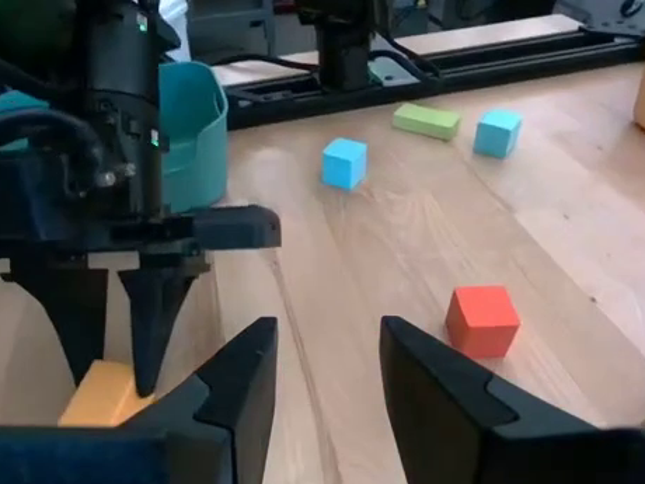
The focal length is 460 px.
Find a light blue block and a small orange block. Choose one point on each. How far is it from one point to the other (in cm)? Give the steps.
Light blue block: pixel (345, 152), depth: about 38.4 cm
Small orange block: pixel (483, 317), depth: about 25.1 cm
Gap in the image plane: about 13.4 cm
Depth gap = 38.4 - 25.1 = 13.3 cm
Total distance = sqrt(gap in the image plane^2 + depth gap^2) = sqrt(13.4^2 + 13.3^2) = 18.9 cm
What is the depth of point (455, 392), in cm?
6.8
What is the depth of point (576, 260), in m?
0.316
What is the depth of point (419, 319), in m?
0.291
